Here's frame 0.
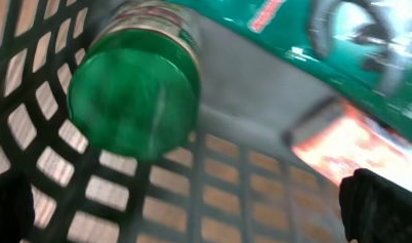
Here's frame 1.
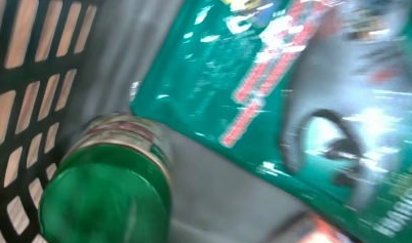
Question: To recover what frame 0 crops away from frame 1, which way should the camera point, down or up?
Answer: up

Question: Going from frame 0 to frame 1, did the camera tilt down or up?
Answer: up

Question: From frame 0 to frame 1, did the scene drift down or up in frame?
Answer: down

